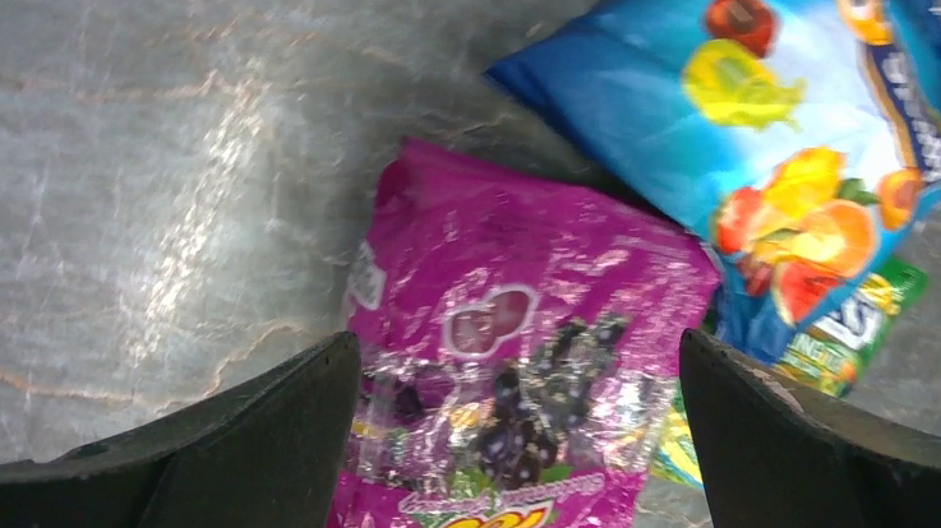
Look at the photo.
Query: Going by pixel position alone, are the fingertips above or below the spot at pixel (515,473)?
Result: Above
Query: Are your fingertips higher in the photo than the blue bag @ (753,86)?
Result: No
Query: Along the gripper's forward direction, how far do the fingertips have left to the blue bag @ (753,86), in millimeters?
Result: 101 mm
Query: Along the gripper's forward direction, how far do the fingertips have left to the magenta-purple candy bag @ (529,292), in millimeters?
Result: 39 mm
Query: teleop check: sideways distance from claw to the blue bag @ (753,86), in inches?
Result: 3.4 in right
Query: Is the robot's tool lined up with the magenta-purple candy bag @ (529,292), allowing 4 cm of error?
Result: Yes
